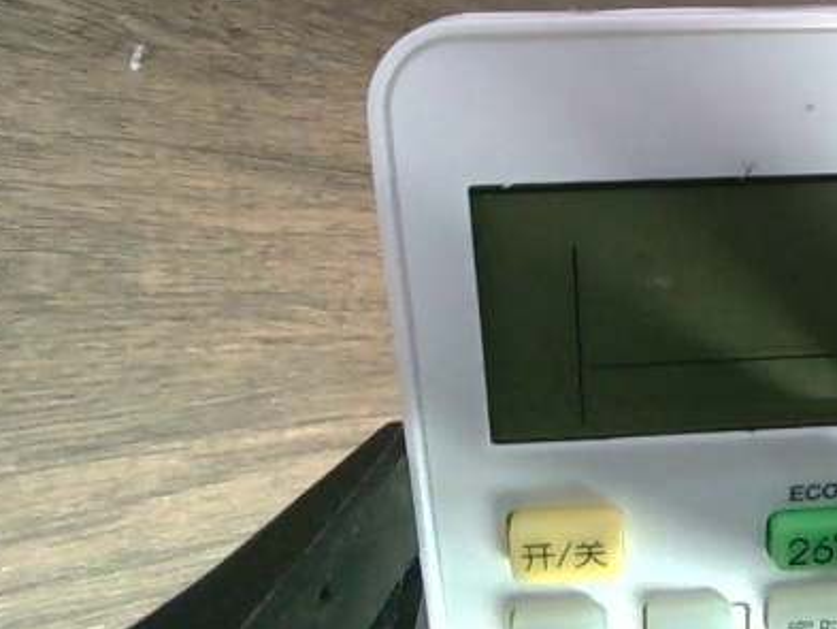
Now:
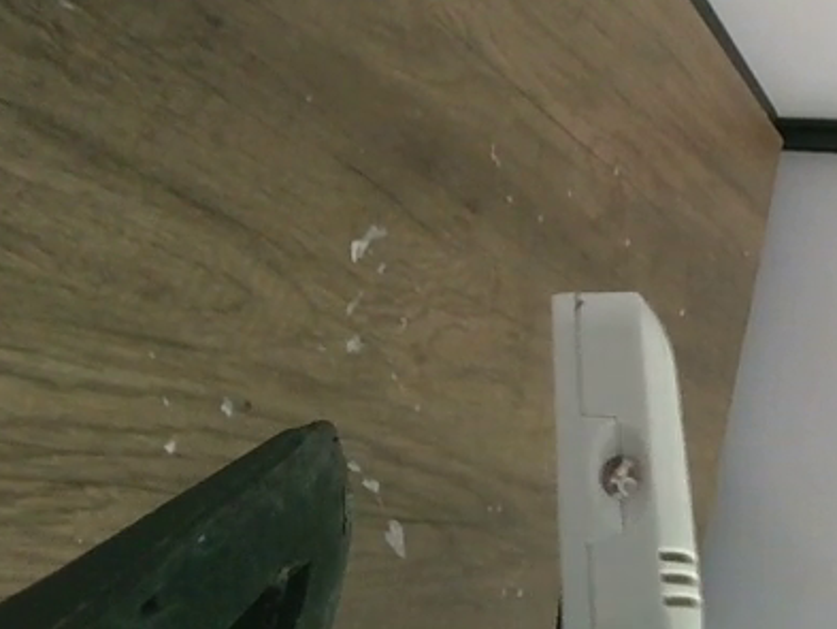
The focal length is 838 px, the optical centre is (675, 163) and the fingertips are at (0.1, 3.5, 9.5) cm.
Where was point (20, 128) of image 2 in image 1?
[234, 175]
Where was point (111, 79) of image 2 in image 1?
[320, 74]
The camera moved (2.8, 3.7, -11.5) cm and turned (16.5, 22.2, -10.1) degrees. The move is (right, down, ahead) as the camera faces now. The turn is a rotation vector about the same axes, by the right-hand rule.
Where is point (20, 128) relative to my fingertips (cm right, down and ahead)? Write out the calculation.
In image 1: (234, 175)
Lens distortion: small
Without the rotation = (234, 175) rotated by (-16.5, -22.2, 10.1) degrees = (-375, 328)
Shift in x = -375 - 20 = -395 px
Pixels from centre = -375 - 675 = -1050 px
Depth = (focal length * move right - pixels from centre * move ahead) / shift = (838 * 2.8 - (-1050) * (-11.5)) / (-395) = (2346.4 - 12075) / (-395) = -9728.6 / (-395) = 24.6 cm
Right of the camera: about -19.5 cm
Down from the camera: about -1.0 cm
From the fingertips = (right, down, depth) - fingertips = (-19.5, -1.0, 24.6) - (0.1, 3.5, 9.5) = (-19.6, -4.5, 15.1) cm
Between the fingers? no
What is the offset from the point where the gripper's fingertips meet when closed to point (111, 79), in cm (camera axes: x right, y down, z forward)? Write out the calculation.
In image 1: (320, 74)
Lens distortion: small
Without the rotation = (320, 74) rotated by (-16.5, -22.2, 10.1) degrees = (-160, 214)
Shift in x = -160 - 111 = -271 px
Pixels from centre = -160 - 675 = -835 px
Depth = (focal length * move right - pixels from centre * move ahead) / shift = (838 * 2.8 - (-835) * (-11.5)) / (-271) = (2346.4 - 9602.5) / (-271) = -7256.1 / (-271) = 26.8 cm
Right of the camera: about -18.3 cm
Down from the camera: about -2.7 cm
From the fingertips = (right, down, depth) - fingertips = (-18.3, -2.7, 26.8) - (0.1, 3.5, 9.5) = (-18.4, -6.2, 17.3) cm
Between the fingers? no
